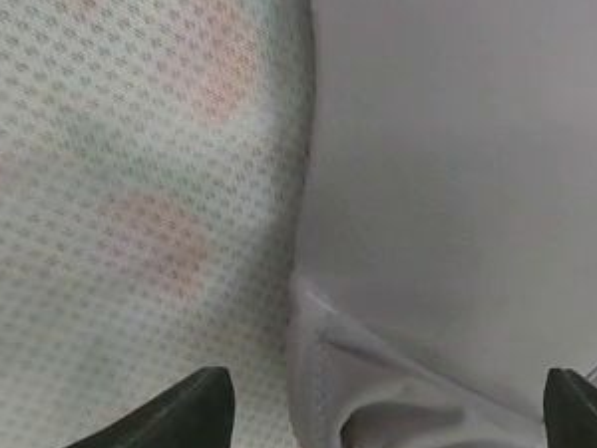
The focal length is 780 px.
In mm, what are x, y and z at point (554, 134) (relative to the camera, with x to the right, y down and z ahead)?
(61, -21, 180)

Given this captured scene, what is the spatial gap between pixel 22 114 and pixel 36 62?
0.033 ft

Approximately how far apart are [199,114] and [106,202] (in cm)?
2.7

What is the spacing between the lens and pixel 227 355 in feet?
0.632

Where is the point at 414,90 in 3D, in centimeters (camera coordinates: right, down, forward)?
(2.6, -3.0, 17.5)

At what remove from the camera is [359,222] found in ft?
0.590

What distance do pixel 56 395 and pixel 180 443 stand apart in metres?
0.070

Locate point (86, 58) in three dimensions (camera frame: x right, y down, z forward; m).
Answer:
(-0.040, -0.032, 0.162)

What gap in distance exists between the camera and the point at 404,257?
0.181m

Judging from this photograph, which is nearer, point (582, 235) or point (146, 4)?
point (146, 4)

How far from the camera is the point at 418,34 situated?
17.3 centimetres

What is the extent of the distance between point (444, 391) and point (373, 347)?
0.020m

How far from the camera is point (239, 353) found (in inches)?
7.63

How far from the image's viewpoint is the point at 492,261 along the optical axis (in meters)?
0.184

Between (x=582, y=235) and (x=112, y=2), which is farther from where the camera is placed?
(x=582, y=235)

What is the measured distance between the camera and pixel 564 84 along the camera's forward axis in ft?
0.587

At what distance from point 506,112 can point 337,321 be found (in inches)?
2.44

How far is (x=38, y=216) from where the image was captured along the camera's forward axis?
0.166m

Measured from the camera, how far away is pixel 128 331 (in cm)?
18.1

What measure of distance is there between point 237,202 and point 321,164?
2.1 cm
